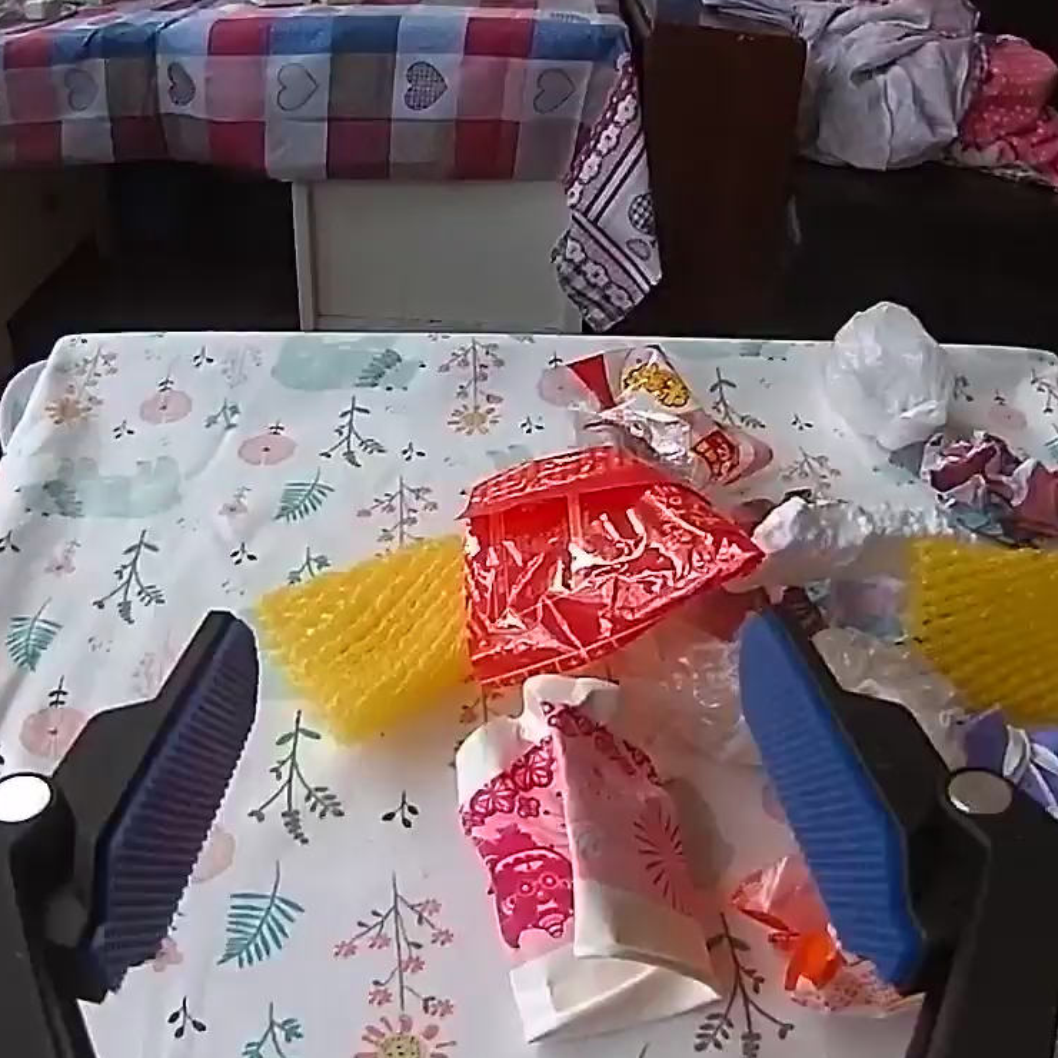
Q: How distant is the red plastic bag at (585, 548) from the pink-and-white wrapper at (578, 869)?
[A] 3 inches
[B] 4 inches
A: B
Q: Quick check: width of the red plastic bag at (585, 548)?
[A] 4 inches
[B] 2 inches
[C] 3 inches
A: C
Q: Seen from the camera, which is farther off, the pink-and-white wrapper at (578, 869) or the red plastic bag at (585, 548)?
[A] the pink-and-white wrapper
[B] the red plastic bag
A: B
